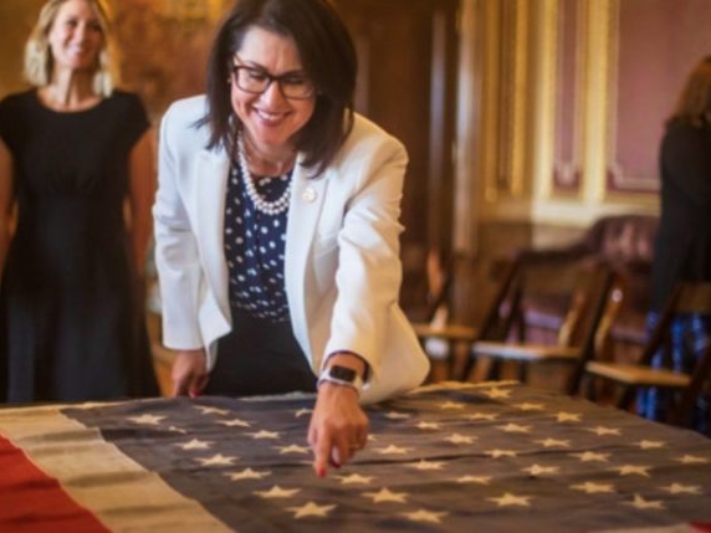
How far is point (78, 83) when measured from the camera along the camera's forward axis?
171 inches

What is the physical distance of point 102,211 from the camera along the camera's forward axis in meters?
4.37

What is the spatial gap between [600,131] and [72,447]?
689 cm

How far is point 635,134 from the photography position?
859 cm

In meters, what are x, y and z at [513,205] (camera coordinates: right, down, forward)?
(1.01, -0.39, 9.74)

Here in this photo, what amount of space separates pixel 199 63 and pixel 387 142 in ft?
21.0

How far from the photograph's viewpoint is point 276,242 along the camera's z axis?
279 cm

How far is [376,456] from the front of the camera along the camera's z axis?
239 centimetres

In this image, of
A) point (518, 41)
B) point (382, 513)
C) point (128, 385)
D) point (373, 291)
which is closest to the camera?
point (382, 513)

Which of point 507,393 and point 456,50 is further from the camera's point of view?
point 456,50

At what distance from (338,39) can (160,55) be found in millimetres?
6486

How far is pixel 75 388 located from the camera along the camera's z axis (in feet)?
14.4

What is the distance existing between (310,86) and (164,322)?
2.04 ft

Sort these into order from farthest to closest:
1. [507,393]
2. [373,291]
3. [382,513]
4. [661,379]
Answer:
[661,379] > [507,393] > [373,291] > [382,513]

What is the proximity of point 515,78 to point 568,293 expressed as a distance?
2101 millimetres

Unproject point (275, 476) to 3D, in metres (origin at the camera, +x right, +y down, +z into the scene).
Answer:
(-0.12, 0.31, 2.23)

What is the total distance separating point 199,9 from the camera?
29.6 ft

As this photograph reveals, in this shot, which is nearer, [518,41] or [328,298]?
[328,298]

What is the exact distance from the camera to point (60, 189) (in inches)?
170

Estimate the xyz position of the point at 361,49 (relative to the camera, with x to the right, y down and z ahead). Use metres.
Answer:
(0.03, -1.36, 9.56)

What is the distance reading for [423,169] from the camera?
32.4ft

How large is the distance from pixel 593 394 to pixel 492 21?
359 cm
